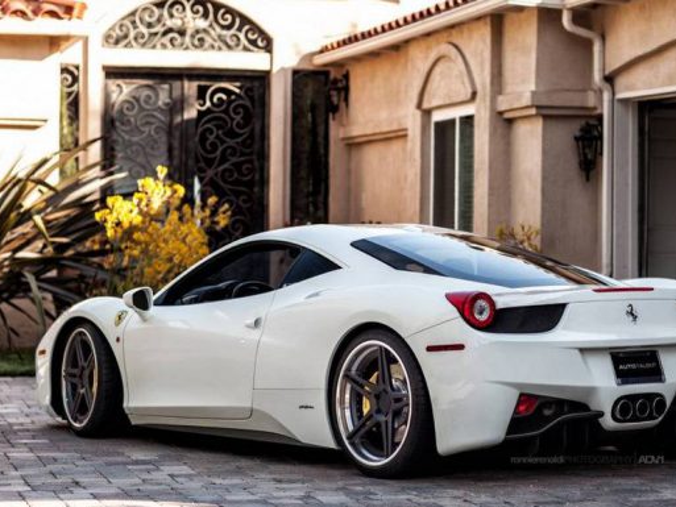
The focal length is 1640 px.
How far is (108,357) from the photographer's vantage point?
9307 mm

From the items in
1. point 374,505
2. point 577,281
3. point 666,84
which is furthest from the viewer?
point 666,84

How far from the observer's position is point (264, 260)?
18391mm

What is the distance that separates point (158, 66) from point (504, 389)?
11.6m

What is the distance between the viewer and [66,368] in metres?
9.63

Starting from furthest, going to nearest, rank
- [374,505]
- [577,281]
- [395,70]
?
[395,70], [577,281], [374,505]

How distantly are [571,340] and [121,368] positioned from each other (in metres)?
2.96

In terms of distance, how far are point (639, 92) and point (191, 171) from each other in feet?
22.3

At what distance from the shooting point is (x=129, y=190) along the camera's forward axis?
18.2 meters

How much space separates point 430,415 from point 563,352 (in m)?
0.66

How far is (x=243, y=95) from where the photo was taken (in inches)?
735

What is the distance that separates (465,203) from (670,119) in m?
2.24

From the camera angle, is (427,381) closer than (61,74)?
Yes

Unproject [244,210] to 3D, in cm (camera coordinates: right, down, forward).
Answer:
(-107, -50, 1882)

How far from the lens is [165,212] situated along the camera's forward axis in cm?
1602

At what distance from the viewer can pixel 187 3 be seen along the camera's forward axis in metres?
18.2

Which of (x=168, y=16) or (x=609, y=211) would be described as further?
(x=168, y=16)

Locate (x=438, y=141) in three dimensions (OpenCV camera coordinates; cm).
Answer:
(100, -112, 1634)

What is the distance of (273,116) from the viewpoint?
18.7 metres

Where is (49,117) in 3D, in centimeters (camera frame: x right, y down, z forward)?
(-297, -140, 1692)

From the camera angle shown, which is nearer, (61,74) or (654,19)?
(654,19)

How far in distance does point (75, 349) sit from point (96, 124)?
28.4ft

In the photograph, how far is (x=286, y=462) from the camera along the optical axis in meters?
8.32
